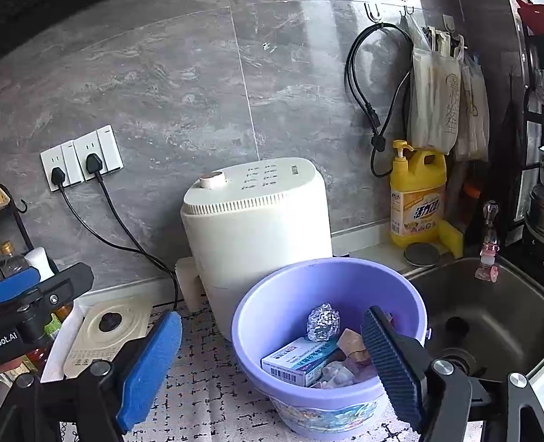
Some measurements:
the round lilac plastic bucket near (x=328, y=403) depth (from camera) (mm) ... 188
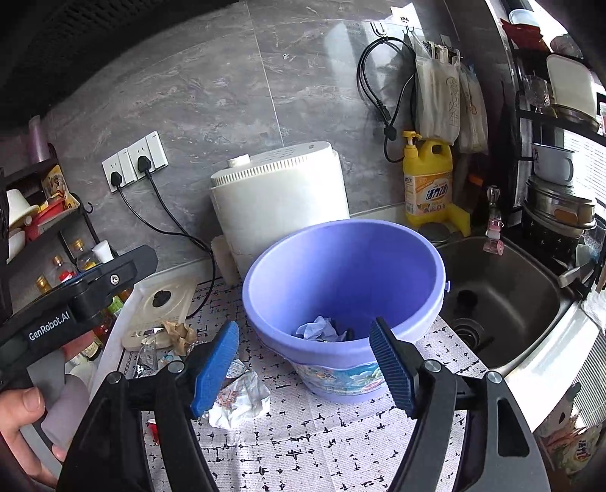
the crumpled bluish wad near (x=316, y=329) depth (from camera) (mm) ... 296
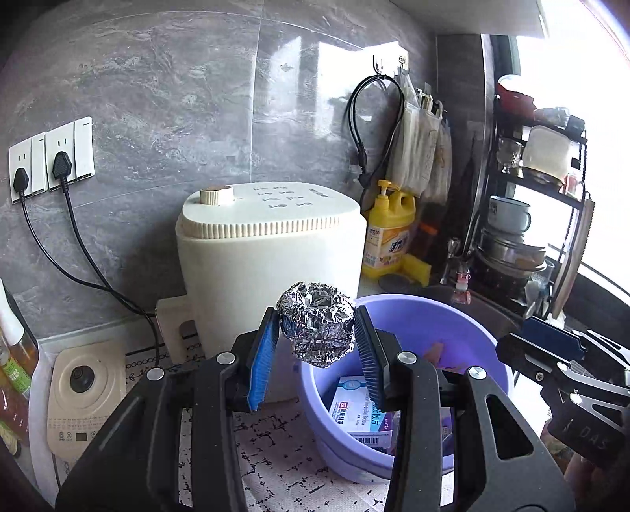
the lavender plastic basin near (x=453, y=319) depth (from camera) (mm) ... 232
